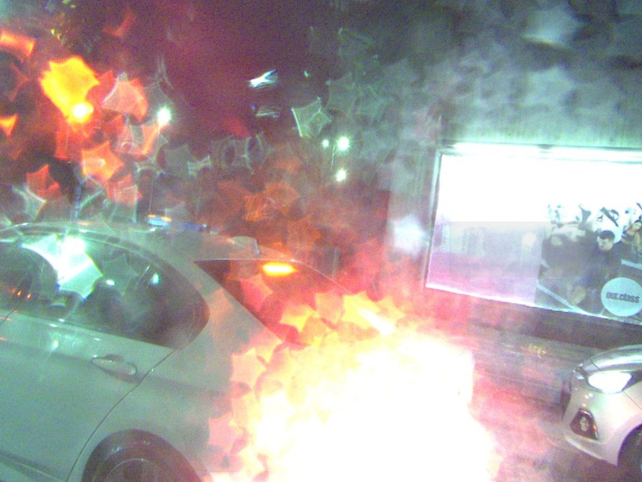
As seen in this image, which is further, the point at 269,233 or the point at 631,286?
the point at 269,233

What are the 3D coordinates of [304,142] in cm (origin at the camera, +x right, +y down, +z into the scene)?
(-113, -625, 3740)

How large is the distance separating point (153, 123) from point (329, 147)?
42.4 metres

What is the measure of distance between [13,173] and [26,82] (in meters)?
21.7

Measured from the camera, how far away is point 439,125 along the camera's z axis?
1120cm

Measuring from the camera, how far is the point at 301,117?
38.4 m

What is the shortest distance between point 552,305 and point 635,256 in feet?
4.83

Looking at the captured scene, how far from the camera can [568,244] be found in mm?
10177

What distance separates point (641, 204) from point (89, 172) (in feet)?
34.6

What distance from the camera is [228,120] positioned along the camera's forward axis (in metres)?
29.2

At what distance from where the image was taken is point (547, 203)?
10.3m

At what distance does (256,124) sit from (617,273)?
74.3ft

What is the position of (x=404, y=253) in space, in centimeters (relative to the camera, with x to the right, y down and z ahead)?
(162, 23, 1141)

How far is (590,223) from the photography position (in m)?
10.1

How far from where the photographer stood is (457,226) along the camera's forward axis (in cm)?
1088

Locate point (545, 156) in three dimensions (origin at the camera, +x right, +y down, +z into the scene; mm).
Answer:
(3868, -1428, 10314)

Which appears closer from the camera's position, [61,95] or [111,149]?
[111,149]

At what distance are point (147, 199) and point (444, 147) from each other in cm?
5876

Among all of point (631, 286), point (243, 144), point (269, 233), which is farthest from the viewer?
point (243, 144)

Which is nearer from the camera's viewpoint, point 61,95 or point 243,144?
point 243,144

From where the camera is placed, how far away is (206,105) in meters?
28.3

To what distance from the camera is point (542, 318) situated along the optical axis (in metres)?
10.4

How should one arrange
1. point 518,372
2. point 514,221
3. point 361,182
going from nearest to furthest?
point 518,372
point 514,221
point 361,182
